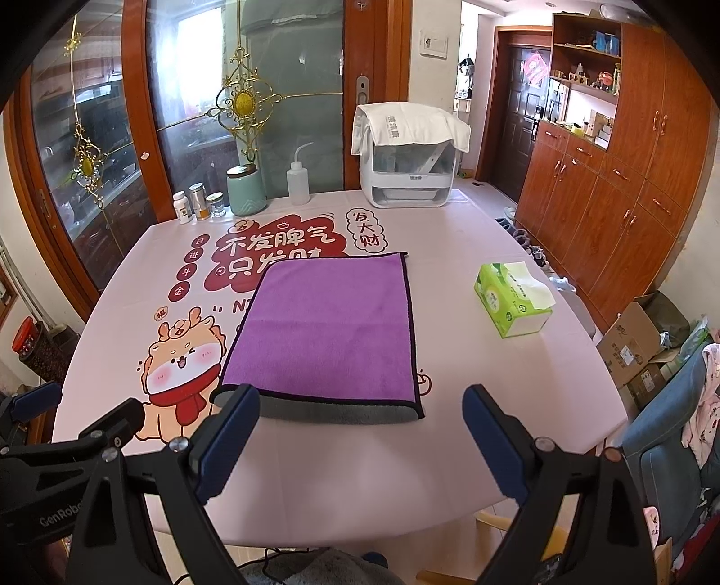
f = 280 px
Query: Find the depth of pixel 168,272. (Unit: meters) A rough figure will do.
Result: 0.56 meters.
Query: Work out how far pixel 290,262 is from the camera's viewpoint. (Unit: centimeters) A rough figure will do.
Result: 57 centimeters.
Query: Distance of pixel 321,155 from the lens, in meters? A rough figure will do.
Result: 0.78 meters.
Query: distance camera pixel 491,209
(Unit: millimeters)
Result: 2405 millimeters.
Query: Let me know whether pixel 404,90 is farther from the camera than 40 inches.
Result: No.
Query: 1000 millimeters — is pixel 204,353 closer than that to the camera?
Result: Yes.
